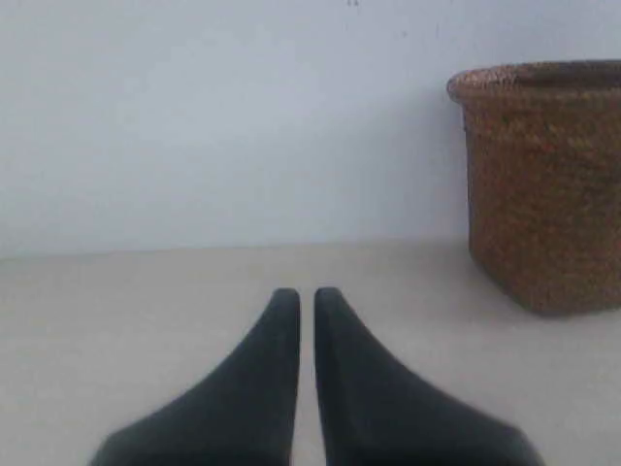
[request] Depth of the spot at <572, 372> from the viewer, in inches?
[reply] 16.9 inches
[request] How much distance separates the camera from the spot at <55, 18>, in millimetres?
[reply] 598 millimetres
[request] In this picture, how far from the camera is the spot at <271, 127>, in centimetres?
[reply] 65.1 centimetres
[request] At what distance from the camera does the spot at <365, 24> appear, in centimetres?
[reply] 60.3 centimetres
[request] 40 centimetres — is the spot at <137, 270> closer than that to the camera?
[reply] no
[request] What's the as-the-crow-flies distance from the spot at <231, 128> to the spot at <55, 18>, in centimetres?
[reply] 24.9 centimetres
